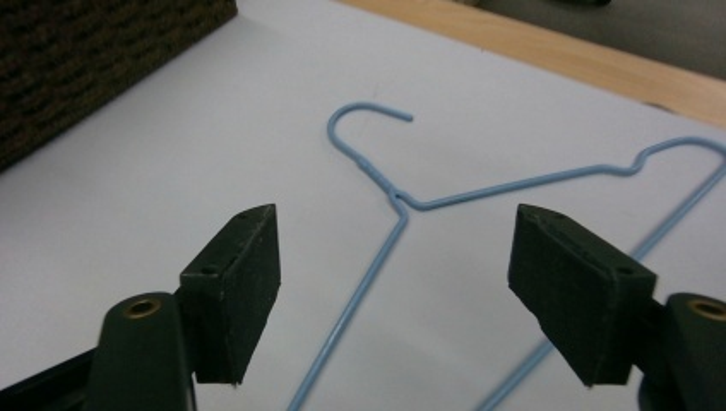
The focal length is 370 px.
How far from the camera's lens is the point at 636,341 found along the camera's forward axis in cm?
7.0

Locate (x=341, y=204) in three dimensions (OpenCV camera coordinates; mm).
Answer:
(-13, 0, 229)

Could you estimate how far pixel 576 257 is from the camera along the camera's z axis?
3.04 inches

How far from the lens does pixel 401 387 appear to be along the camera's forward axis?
17.2 cm

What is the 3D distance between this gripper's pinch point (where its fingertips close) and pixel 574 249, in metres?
0.049

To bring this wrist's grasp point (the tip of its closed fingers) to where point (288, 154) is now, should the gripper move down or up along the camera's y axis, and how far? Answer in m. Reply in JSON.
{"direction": "up", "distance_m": 0.040}

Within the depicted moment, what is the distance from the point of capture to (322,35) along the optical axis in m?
0.329

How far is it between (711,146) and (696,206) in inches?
2.25

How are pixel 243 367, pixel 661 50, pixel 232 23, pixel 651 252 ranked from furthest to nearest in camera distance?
1. pixel 661 50
2. pixel 232 23
3. pixel 651 252
4. pixel 243 367

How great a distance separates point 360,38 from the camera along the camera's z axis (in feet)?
1.069

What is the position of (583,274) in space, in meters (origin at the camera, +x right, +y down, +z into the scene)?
(0.045, 0.014, 0.075)

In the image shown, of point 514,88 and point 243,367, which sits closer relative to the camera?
point 243,367

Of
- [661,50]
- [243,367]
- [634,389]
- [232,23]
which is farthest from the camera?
[661,50]

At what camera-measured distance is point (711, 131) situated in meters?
0.258

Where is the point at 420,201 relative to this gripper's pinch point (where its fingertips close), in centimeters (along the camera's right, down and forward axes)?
(2.7, -0.9, 11.5)

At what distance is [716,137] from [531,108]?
4.82 inches

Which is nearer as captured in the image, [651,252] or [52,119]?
[651,252]

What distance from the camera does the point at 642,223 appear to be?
21.9 centimetres

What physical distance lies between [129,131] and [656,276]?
305 millimetres

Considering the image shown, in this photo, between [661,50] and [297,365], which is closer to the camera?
[297,365]

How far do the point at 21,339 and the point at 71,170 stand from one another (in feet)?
0.366

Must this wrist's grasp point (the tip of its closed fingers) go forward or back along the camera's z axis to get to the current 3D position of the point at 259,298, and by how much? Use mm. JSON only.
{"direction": "back", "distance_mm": 27}

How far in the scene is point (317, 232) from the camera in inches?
8.62

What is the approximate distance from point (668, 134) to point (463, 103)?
0.466 ft

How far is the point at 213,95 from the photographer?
287mm

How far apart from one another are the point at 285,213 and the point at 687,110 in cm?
32.2

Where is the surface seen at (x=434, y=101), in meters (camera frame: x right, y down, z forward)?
(0.054, -0.077, 0.279)
